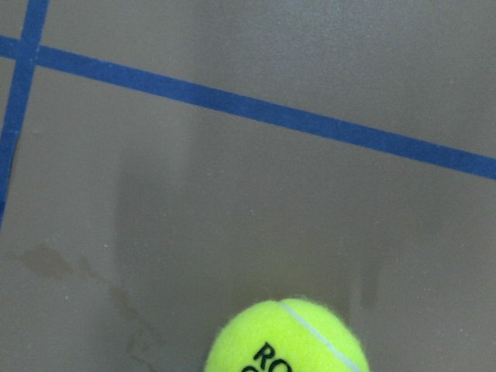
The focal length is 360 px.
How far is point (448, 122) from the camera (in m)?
0.176
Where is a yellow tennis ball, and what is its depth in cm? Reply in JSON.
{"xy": [291, 335], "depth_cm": 13.4}
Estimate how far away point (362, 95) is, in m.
0.176
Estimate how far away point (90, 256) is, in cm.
18.5
